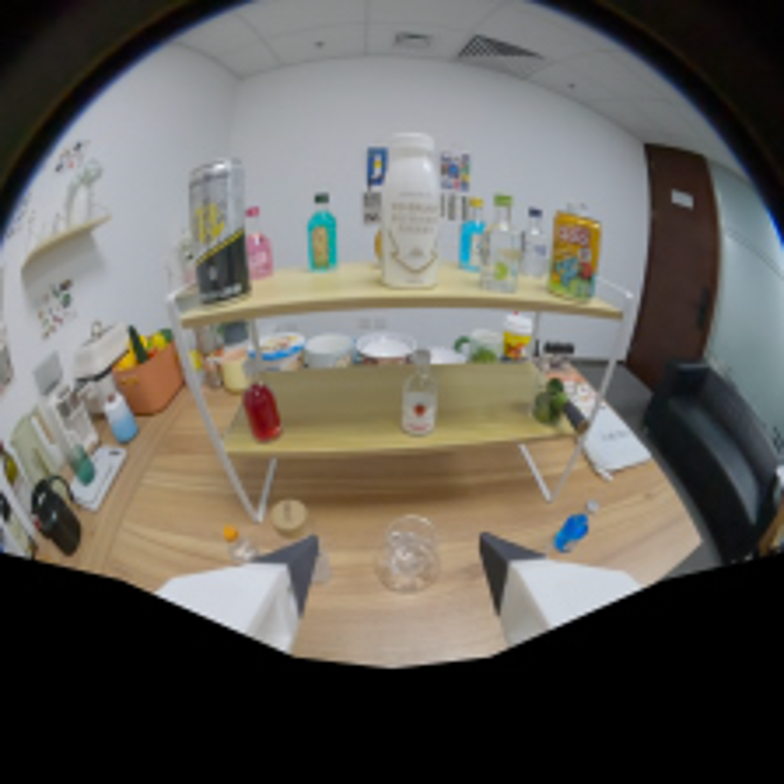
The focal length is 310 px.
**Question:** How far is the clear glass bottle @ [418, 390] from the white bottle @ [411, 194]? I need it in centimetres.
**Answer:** 20 centimetres

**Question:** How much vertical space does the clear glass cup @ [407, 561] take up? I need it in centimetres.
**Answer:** 8 centimetres

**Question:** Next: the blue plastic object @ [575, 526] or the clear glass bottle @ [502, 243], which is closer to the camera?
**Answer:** the clear glass bottle

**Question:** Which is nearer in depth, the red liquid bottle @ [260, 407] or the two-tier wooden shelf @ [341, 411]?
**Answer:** the red liquid bottle

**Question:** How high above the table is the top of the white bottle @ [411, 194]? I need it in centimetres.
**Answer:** 47 centimetres

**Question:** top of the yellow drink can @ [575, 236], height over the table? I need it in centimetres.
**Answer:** 42 centimetres

